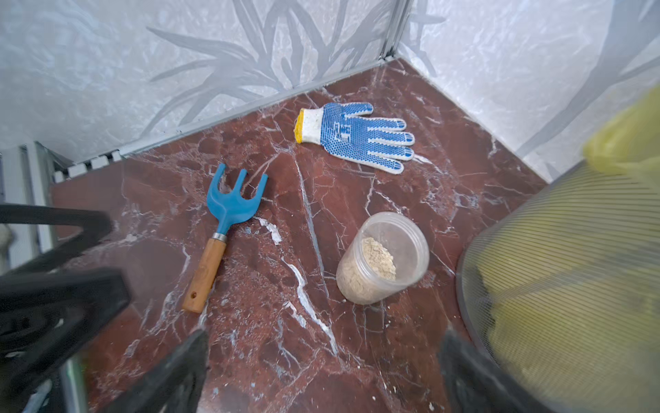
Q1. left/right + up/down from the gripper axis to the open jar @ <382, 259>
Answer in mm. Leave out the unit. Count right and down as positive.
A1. [54, 47]

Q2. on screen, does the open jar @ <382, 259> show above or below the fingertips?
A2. above

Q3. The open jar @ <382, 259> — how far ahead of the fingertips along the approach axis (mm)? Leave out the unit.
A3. 110

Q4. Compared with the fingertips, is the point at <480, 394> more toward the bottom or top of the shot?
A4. bottom

